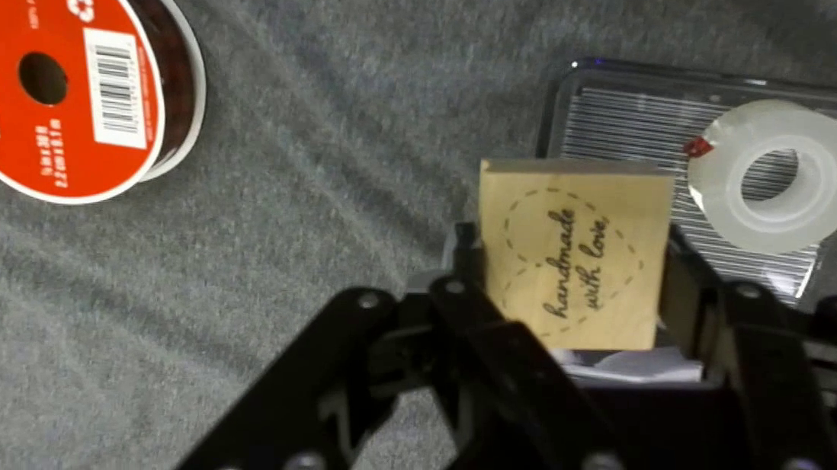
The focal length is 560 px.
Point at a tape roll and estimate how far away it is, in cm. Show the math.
Pixel: (828, 168)
Endpoints: (720, 115), (832, 232)
Size in the image = √((832 - 720)² + (232 - 115)²) = 162 px
Real size ≈ 6.4 cm
Depth = focal length · real size / size in the image = 560 · 6.4 / 162 = 22.1 cm
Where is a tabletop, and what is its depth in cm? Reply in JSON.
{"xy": [302, 249], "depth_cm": 25.6}
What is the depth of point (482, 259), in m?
0.141
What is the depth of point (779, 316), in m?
0.115
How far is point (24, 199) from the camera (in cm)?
26.0
